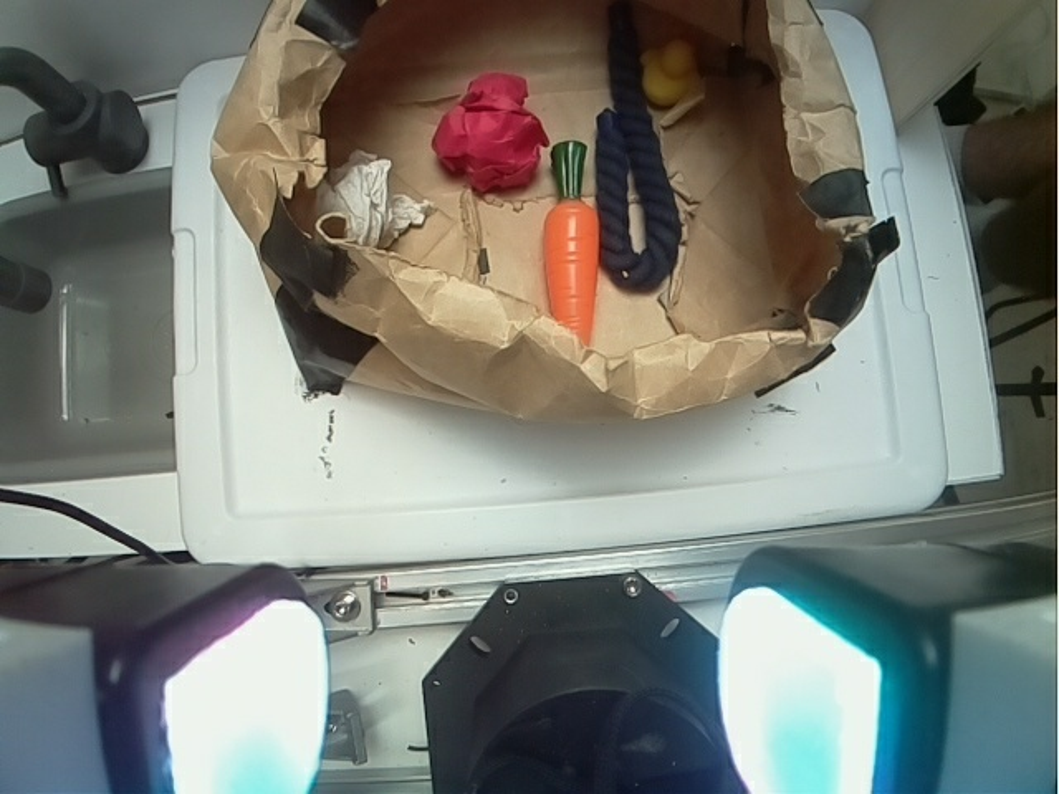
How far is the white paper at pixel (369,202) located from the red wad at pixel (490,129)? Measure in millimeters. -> 68
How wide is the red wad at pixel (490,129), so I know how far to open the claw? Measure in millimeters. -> 50
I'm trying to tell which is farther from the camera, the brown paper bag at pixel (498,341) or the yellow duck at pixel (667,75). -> yellow duck
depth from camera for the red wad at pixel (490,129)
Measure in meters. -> 0.258
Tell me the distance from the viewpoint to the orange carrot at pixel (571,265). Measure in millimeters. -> 275
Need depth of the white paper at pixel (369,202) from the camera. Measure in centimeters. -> 25.7
